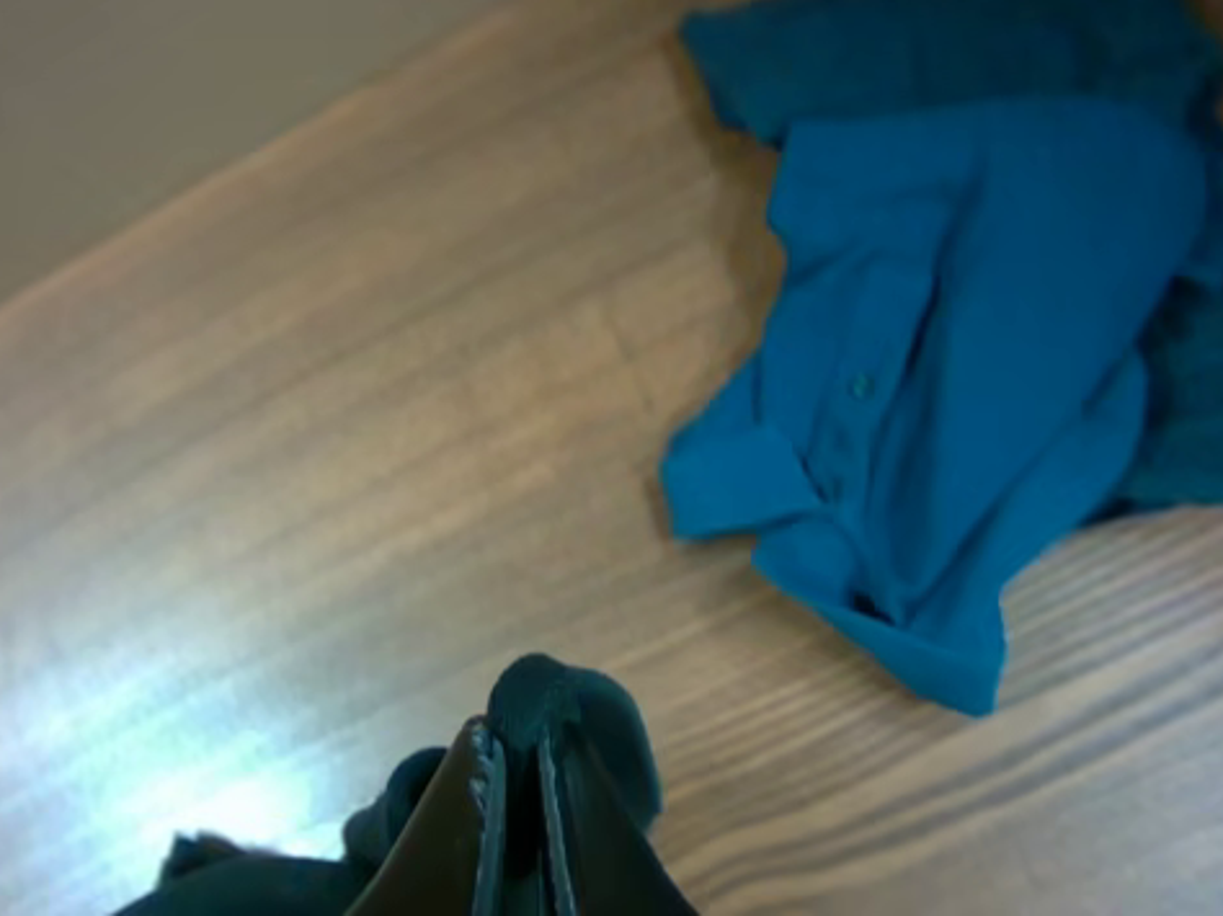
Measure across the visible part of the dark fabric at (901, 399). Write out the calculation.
Real size ≈ 28.9 cm
Edges: (796, 593), (1067, 98)
Apparent size = √((1067 - 796)² + (593 - 98)²) = 564 px
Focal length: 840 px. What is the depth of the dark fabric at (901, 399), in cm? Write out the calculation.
Depth = focal length × real size / apparent size = 840 × 28.9 / 564 = 43.0 cm
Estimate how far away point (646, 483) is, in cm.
50.4
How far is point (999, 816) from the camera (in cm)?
39.9
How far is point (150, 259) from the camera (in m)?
0.681
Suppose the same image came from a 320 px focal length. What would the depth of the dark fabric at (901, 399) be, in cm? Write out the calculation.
Depth = focal length × real size / apparent size = 320 × 28.9 / 564 = 16.4 cm
